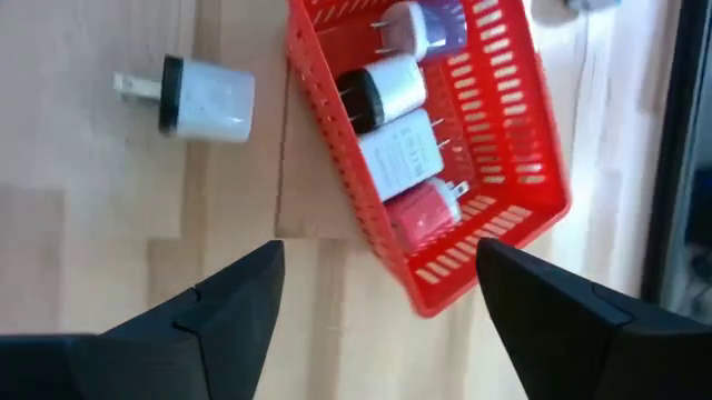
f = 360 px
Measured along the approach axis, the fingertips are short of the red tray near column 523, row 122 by 0.11 m.
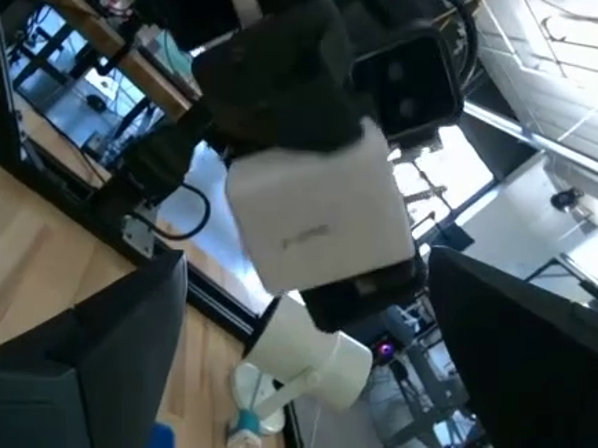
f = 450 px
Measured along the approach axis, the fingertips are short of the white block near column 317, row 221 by 0.02 m.
